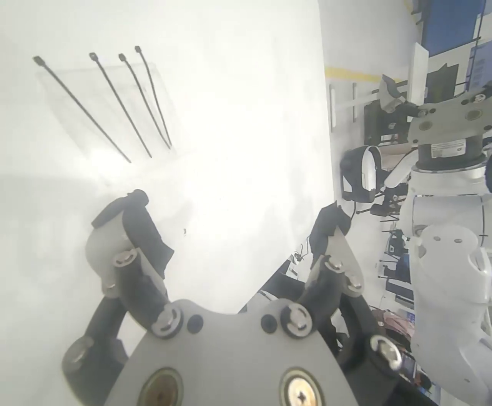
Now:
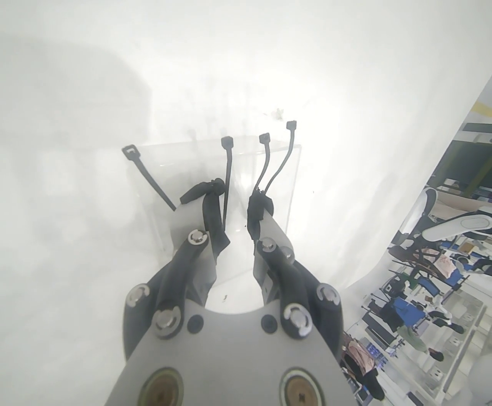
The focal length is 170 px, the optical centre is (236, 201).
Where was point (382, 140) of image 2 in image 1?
[256, 88]
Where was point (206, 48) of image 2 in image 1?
[82, 36]
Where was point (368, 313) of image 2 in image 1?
[388, 280]
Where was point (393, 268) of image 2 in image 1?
[385, 228]
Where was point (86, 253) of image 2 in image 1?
[39, 179]
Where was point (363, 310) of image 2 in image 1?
[381, 280]
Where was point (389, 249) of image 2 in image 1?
[369, 210]
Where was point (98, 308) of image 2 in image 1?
[62, 232]
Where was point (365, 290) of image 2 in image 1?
[372, 259]
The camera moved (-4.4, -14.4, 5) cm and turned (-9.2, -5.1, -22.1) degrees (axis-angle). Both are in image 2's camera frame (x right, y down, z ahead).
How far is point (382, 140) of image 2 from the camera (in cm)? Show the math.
Match in image 1: (256, 88)
Lens distortion: small
Corrected for the turn = (256, 88) rotated by (9.2, 5.1, 22.1) degrees = (329, 63)
Shift in y = 63 - 140 = -77 px
Pixels from centre = 63 - 201 = -138 px
Depth = (focal length × move down - pixels from centre × move ahead) / shift = (170 × (-14.4) - (-138) × 5) / (-77) = (-2448 - (-690)) / (-77) = -1758 / (-77) = 22.8 cm
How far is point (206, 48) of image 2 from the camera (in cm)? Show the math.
Match in image 1: (82, 36)
Lens distortion: small
Corrected for the turn = (82, 36) rotated by (9.2, 5.1, 22.1) degrees = (165, -68)
Shift in y = -68 - 48 = -116 px
Pixels from centre = -68 - 201 = -269 px
Depth = (focal length × move down - pixels from centre × move ahead) / shift = (170 × (-14.4) - (-269) × 5) / (-116) = (-2448 - (-1345)) / (-116) = -1103 / (-116) = 9.5 cm
